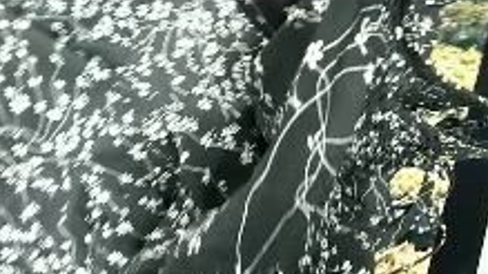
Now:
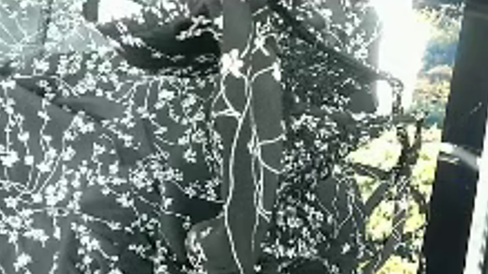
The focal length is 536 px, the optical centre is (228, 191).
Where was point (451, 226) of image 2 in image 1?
[474, 193]
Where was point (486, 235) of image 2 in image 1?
out of view
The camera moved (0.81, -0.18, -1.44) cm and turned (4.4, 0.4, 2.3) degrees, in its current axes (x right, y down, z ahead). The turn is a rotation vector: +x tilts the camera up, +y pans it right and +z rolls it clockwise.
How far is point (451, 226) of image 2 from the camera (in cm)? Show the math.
In image 1: (474, 193)
Lens distortion: small
Corrected for the turn = (474, 193) rotated by (-4.4, -0.4, -2.3) degrees = (471, 224)
Disparity in x = 471 - 451 = 20 px
Pixels from centre = 471 - 228 = 243 px
Depth = (focal length × move right - pixels from centre × move ahead) / disparity = (536 × 0.81 - 243 × (-1.44)) / 20 = (434.16 - (-349.92)) / 20 = 784.08 / 20 = 39.2 cm
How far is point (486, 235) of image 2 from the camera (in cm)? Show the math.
In image 1: out of view, so can't triangulate
Depth ≈ 39.7 cm
